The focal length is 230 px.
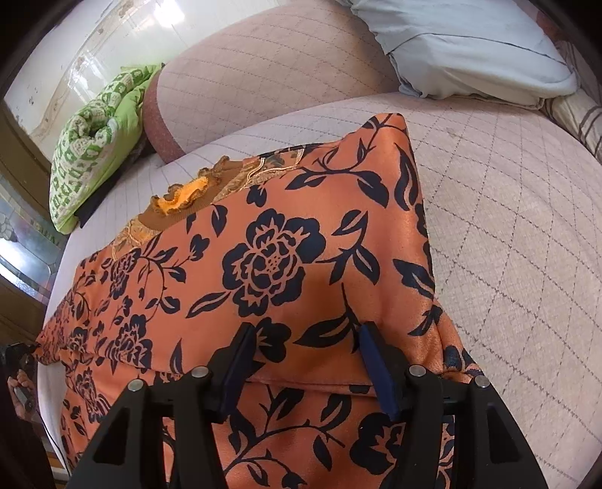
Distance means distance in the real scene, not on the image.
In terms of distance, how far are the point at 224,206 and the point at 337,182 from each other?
0.10 meters

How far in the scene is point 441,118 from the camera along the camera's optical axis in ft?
0.67

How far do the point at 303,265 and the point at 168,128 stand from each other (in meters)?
0.45

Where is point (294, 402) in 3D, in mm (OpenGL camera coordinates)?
(-5, -75, -111)

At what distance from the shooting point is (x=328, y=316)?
0.398ft

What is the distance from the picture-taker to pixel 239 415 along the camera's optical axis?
114 mm

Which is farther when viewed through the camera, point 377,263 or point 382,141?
point 382,141

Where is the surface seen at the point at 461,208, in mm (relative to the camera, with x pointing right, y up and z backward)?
(119, 43, -144)

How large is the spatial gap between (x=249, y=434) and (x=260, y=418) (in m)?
0.01

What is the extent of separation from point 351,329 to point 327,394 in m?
0.04

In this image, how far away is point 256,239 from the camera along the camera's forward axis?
0.16 metres

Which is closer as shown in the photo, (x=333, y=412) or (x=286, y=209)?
(x=333, y=412)

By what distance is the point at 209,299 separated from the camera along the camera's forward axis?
0.15 m

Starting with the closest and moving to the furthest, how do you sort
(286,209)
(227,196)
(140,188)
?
(286,209)
(227,196)
(140,188)

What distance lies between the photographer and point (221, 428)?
11.2 cm

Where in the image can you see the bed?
(507, 210)

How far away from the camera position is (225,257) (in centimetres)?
16.4

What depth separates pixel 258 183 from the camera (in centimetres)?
20.3
